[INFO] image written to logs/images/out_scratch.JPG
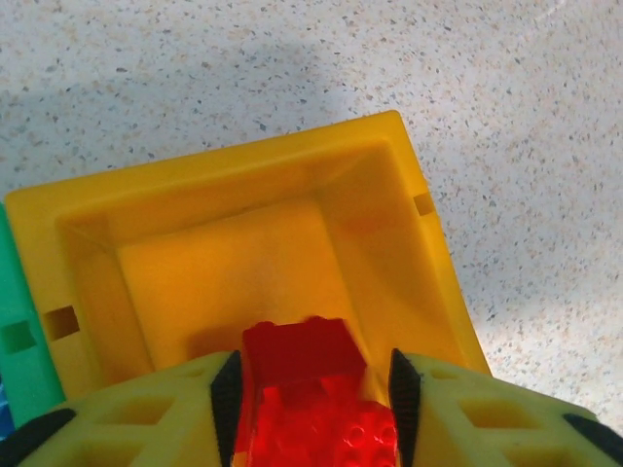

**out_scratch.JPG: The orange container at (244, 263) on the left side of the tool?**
Yes.

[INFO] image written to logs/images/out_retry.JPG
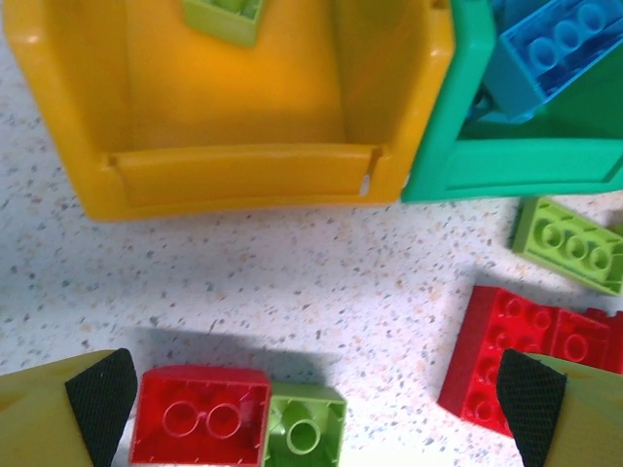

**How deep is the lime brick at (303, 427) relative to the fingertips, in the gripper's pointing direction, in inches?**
1.3 inches.

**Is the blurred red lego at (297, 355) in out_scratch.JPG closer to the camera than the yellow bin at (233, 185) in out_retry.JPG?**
Yes.

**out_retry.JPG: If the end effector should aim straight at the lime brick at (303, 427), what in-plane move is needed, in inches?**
Left by 0.2 inches / down by 2.7 inches.

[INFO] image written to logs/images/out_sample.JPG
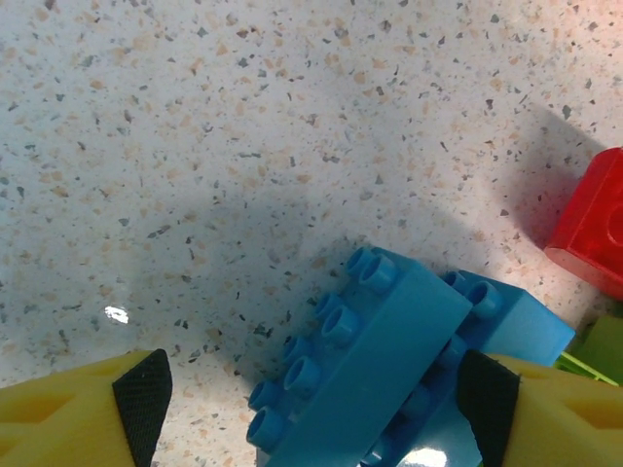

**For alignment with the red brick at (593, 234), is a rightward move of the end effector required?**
Yes.

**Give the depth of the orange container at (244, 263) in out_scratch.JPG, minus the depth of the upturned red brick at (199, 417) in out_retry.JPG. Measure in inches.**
1.5 inches.

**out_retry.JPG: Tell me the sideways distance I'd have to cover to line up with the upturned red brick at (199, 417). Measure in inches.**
Left by 1.8 inches.

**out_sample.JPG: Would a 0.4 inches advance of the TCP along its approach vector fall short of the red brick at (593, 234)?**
Yes.

